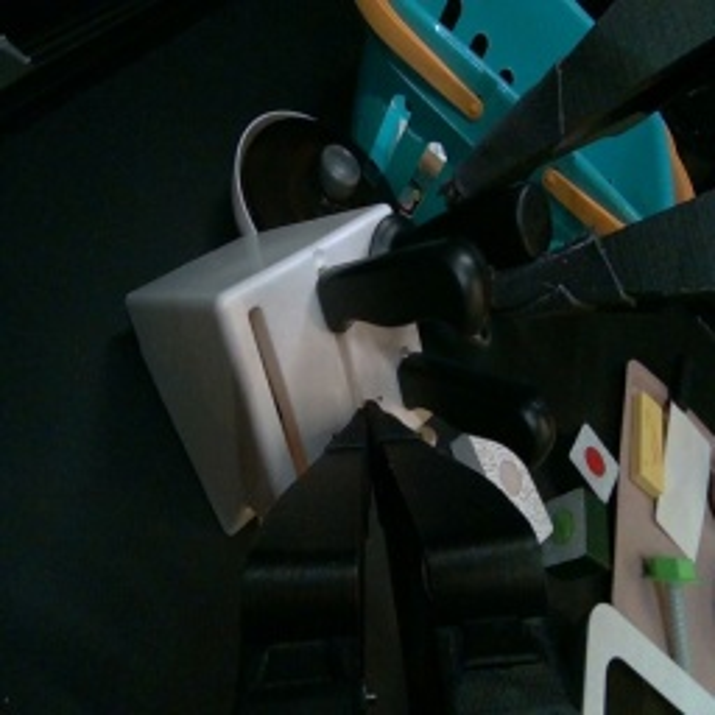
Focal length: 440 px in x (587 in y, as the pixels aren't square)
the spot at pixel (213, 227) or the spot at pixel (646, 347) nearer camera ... The spot at pixel (213, 227)
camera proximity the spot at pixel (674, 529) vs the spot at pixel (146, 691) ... The spot at pixel (146, 691)
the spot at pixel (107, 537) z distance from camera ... 208 millimeters
